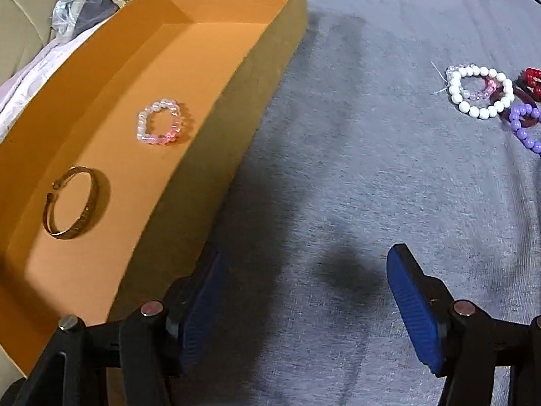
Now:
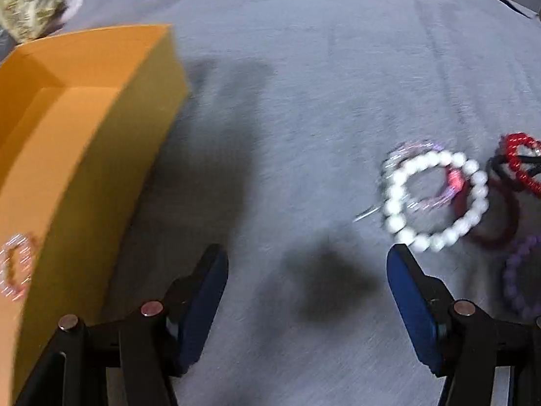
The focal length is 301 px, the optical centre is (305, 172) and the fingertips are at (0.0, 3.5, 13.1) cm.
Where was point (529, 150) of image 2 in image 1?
out of view
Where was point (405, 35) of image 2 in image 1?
[452, 11]
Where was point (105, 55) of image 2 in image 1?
out of view
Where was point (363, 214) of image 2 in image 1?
[436, 91]
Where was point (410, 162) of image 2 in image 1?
[461, 68]
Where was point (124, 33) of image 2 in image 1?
out of view
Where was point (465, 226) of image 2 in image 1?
[501, 106]
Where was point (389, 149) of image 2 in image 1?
[448, 65]
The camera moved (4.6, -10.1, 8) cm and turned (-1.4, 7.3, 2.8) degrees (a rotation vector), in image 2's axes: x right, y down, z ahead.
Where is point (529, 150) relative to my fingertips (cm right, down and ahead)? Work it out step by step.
Match in image 1: out of view, so can't triangulate
Depth by eye ≈ 19.1 cm
Right of the camera ≈ 17.9 cm
Down from the camera ≈ -1.8 cm
Offset = (right, down, depth) − fingertips = (17.9, -1.8, 19.1) − (0.0, 3.5, 13.1) = (17.9, -5.3, 6.0) cm
Between the fingers? no
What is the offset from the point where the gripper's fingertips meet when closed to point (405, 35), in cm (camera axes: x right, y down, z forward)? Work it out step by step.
Match in image 1: (452, 11)
Lens distortion: too large to triangulate
Depth by eye ≈ 27.9 cm
Right of the camera ≈ 10.5 cm
Down from the camera ≈ -14.4 cm
Offset = (right, down, depth) − fingertips = (10.5, -14.4, 27.9) − (0.0, 3.5, 13.1) = (10.5, -17.9, 14.8) cm
Between the fingers? no
